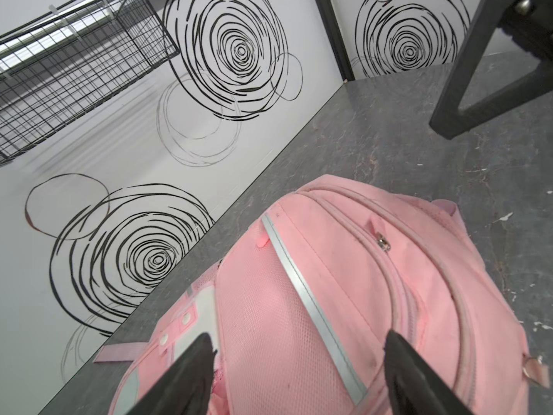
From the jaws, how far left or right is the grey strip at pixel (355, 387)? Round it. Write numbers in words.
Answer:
three centimetres to the right
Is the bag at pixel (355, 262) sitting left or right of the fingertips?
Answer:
right
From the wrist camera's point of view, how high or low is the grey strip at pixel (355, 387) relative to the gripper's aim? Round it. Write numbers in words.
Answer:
seven centimetres down
